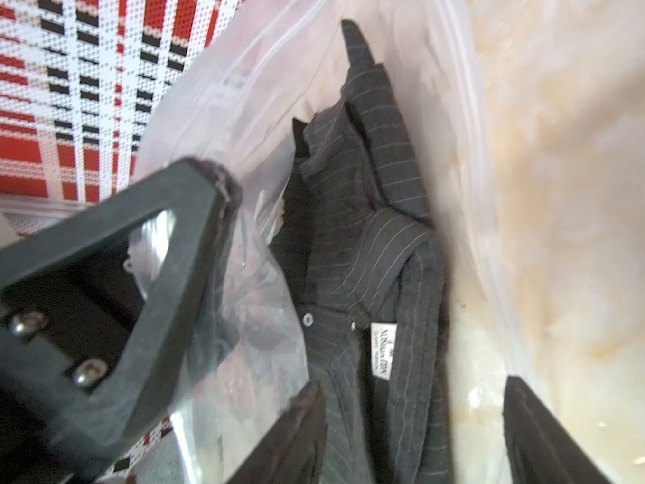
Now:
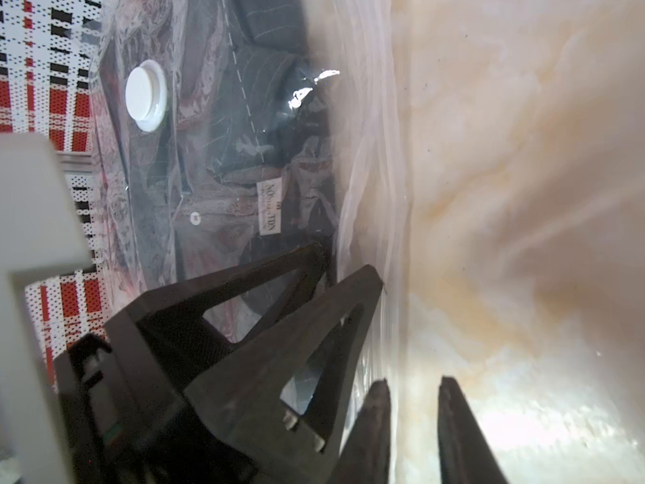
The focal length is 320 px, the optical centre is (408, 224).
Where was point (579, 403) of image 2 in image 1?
out of view
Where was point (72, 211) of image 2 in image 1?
moved
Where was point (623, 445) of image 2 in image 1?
out of view
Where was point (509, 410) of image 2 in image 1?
out of view
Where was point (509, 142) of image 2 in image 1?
out of view
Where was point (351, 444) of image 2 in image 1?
on the gripper
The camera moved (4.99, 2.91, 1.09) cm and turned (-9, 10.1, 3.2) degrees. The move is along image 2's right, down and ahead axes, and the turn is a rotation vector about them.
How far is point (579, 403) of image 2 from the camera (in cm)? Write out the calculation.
Same point in image 1: out of view, so can't triangulate
Estimated depth ≈ 11.7 cm
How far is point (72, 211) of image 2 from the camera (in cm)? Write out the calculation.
Same point in image 1: it moved, so can't triangulate
Estimated depth ≈ 8.4 cm
